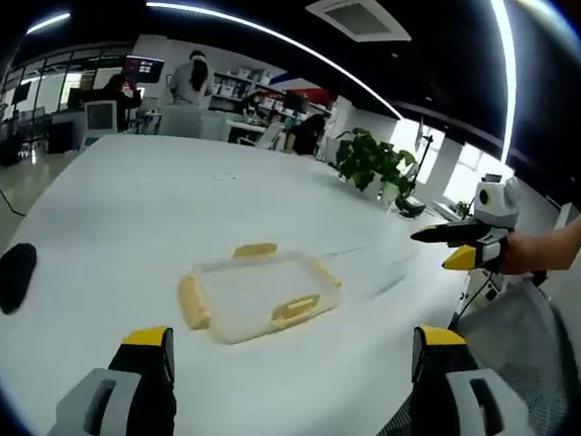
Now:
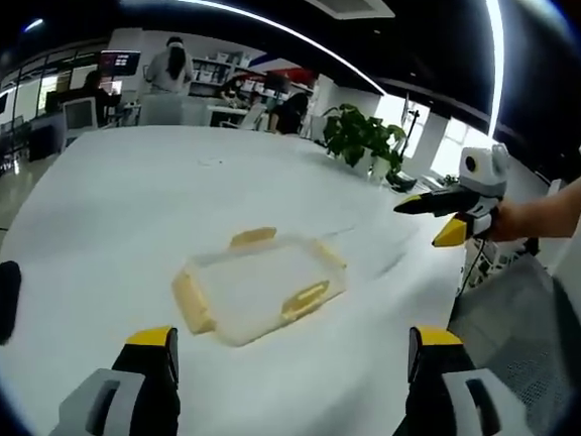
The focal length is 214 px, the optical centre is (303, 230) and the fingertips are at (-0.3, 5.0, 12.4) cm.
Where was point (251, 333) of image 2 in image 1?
[243, 334]
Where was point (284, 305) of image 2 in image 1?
[274, 312]
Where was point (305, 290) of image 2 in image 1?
[295, 300]
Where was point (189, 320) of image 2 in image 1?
[188, 317]
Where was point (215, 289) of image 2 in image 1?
[215, 292]
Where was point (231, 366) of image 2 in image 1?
[224, 362]
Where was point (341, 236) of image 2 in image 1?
[340, 257]
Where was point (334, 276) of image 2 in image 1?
[328, 293]
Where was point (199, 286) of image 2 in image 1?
[201, 288]
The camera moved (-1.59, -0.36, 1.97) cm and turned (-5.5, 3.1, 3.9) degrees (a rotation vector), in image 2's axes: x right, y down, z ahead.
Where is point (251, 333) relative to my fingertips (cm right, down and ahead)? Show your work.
Same point in image 1: (243, 334)
Lens distortion: too large to triangulate
Depth ≈ 16.4 cm
Right of the camera ≈ -4.4 cm
Down from the camera ≈ 8.8 cm
From the fingertips = (right, down, depth) − fingertips = (-4.4, 8.8, 16.4) − (-0.3, 5.0, 12.4) = (-4.1, 3.8, 4.0) cm
Between the fingers? no
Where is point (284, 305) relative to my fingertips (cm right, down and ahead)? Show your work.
Same point in image 1: (274, 312)
Lens distortion: too large to triangulate
Depth ≈ 18.1 cm
Right of the camera ≈ -1.6 cm
Down from the camera ≈ 6.6 cm
From the fingertips = (right, down, depth) − fingertips = (-1.6, 6.6, 18.1) − (-0.3, 5.0, 12.4) = (-1.3, 1.6, 5.7) cm
Between the fingers? no
